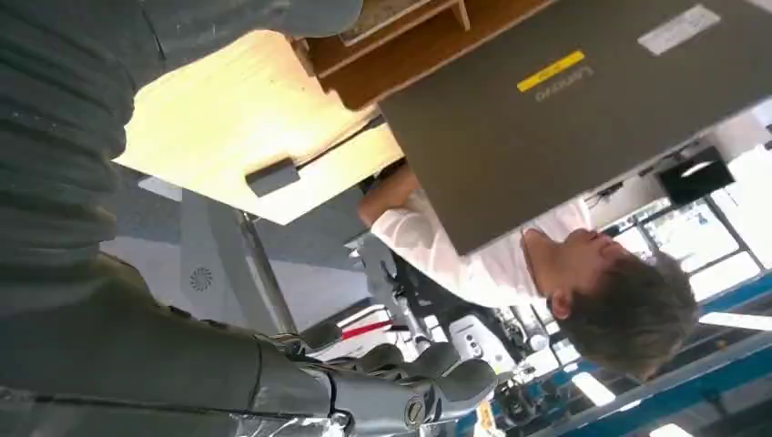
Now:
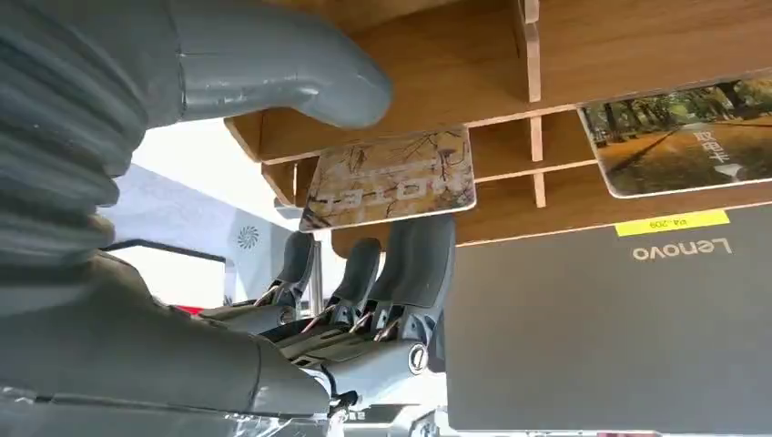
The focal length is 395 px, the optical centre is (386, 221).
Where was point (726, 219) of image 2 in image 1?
[583, 55]
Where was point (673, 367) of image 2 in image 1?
[585, 151]
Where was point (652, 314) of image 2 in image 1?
[561, 128]
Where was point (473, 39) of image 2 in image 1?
out of view
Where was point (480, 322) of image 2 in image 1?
[452, 183]
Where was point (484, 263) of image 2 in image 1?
[438, 146]
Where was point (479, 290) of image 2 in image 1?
[442, 164]
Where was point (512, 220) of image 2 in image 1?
[454, 44]
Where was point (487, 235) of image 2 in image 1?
[443, 58]
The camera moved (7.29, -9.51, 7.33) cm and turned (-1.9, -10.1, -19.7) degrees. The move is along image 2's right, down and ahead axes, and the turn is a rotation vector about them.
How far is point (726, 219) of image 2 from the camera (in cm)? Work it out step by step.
In image 1: (583, 55)
Lens distortion: small
Corrected for the turn = (583, 55) rotated by (1.9, 10.1, 19.7) degrees = (738, 118)
Parallax in y = 118 - 219 = -101 px
Pixels from centre = 118 - 221 = -103 px
Depth = (focal length * move down - pixels from centre * move ahead) / parallax = (395 * (-9.51) - (-103) * 7.33) / (-101) = (-3756.45 - (-754.99)) / (-101) = -3001.46 / (-101) = 29.7 cm
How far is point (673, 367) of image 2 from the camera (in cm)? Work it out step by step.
In image 1: (585, 151)
Lens distortion: small
Corrected for the turn = (585, 151) rotated by (1.9, 10.1, 19.7) degrees = (698, 222)
Parallax in y = 222 - 367 = -145 px
Pixels from centre = 222 - 221 = 1 px
Depth = (focal length * move down - pixels from centre * move ahead) / parallax = (395 * (-9.51) - 1 * 7.33) / (-145) = (-3756.45 - 7.33) / (-145) = -3763.78 / (-145) = 26.0 cm
